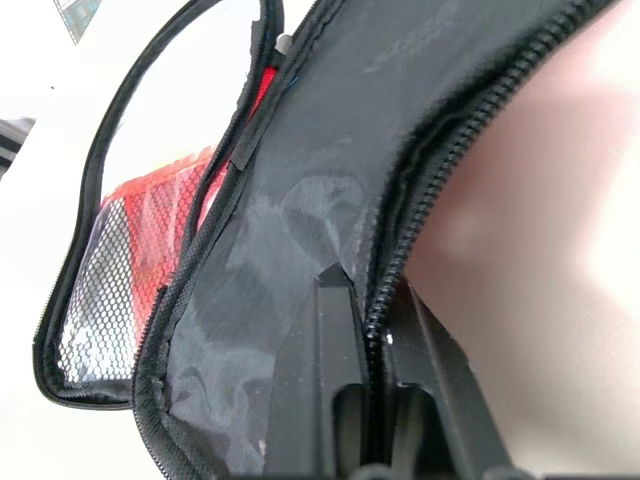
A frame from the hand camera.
Depth-wise, the spot at (69, 403) or the spot at (335, 296): which comes first? Answer in a sentence.
Between the spot at (69, 403) and the spot at (335, 296), the one more in the foreground is the spot at (335, 296).

Calculate the distance from the spot at (238, 197) to the spot at (581, 307). Report lengths in centimeters. Answer in a sentence.
The distance from the spot at (238, 197) to the spot at (581, 307) is 12 centimetres.

Determine whether the spot at (130, 292) is positioned at a distance of less than 10 centimetres from the camera. True or false?
False

Estimate the distance from the camera to the spot at (90, 398). Report lengths in centimeters. Answer in a sentence.
Seen from the camera, the spot at (90, 398) lies at a depth of 19 centimetres.

Can you tell me which is farther away, the spot at (238, 197) or the spot at (581, 307)? Answer in a sentence.
Given the spot at (238, 197) and the spot at (581, 307), the farther one from the lens is the spot at (238, 197).

